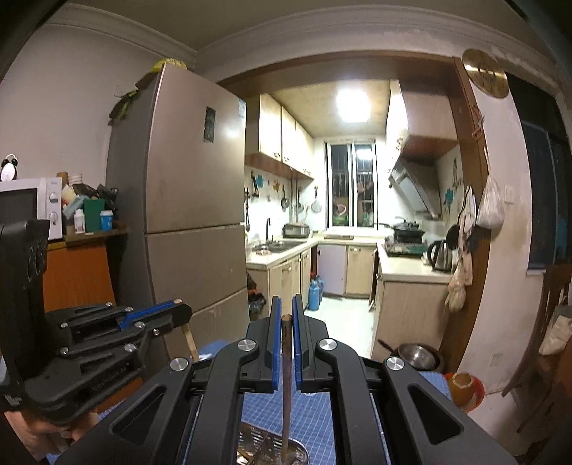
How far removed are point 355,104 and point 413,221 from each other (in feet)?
5.45

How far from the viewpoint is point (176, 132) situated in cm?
69.1

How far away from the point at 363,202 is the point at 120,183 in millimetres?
3094

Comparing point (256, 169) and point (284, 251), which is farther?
point (256, 169)

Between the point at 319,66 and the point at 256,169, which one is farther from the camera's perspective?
the point at 256,169

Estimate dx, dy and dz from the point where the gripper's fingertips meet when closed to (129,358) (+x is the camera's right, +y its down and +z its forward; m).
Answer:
(-0.085, 0.026, -0.044)

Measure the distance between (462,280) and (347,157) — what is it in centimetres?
269.2

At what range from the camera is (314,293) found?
2571 mm

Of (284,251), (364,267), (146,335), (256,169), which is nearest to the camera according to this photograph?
(146,335)

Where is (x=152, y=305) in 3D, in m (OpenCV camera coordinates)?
(-0.506, 0.234, 0.707)

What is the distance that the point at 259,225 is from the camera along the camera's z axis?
254.2 centimetres

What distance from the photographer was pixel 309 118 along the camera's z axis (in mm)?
2408

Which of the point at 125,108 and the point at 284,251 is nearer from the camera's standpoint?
the point at 125,108

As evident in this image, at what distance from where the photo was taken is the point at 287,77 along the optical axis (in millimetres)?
1151

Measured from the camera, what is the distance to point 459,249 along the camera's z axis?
0.94m

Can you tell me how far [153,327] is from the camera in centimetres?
12.6

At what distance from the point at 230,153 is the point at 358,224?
2.63m

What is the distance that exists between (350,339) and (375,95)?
2.38m

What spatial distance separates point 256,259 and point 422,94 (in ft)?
5.72

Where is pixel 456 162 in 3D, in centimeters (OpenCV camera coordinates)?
(118.7, -56.1, 109.9)

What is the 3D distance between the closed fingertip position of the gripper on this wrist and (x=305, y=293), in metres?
2.41

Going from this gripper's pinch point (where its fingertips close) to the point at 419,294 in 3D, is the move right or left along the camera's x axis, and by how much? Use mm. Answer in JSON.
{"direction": "right", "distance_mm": 847}

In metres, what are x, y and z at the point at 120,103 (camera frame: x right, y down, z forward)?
(-0.865, -0.739, 0.728)

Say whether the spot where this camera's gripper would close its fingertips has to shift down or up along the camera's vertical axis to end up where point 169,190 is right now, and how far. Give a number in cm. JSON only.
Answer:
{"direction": "up", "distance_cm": 23.2}

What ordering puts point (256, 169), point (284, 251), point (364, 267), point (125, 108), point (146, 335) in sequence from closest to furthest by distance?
point (146, 335) < point (125, 108) < point (284, 251) < point (256, 169) < point (364, 267)

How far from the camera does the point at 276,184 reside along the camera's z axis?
292.0 centimetres

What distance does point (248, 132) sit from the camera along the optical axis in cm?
169.5
